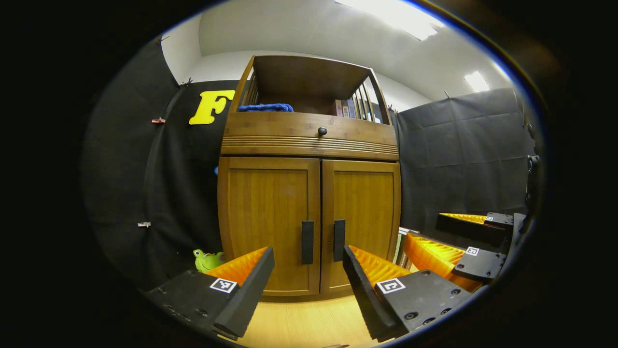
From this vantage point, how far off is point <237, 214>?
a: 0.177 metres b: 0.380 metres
b
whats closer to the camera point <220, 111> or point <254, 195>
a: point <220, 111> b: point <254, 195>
b
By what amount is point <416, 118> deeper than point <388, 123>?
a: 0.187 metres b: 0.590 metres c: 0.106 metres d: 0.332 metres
b
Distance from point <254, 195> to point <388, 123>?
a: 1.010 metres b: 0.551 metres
b
